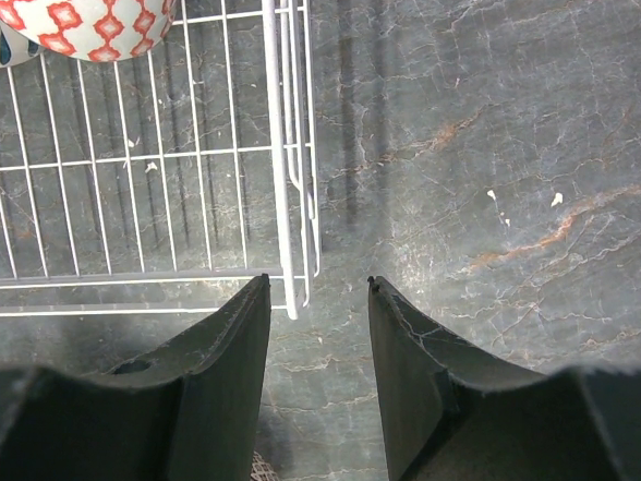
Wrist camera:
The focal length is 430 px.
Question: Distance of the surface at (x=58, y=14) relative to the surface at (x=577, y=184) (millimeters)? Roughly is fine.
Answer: About 343 millimetres.

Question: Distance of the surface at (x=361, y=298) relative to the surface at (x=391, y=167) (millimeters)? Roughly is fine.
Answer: About 107 millimetres.

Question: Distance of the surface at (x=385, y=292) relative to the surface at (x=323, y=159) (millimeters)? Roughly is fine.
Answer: About 220 millimetres.

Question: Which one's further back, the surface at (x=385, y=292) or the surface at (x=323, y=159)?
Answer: The surface at (x=323, y=159).

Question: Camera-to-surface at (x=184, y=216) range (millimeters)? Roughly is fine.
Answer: About 350 millimetres.

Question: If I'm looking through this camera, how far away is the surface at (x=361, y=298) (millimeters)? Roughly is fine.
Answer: About 346 millimetres.

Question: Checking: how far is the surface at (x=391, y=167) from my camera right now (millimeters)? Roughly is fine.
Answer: About 323 millimetres.

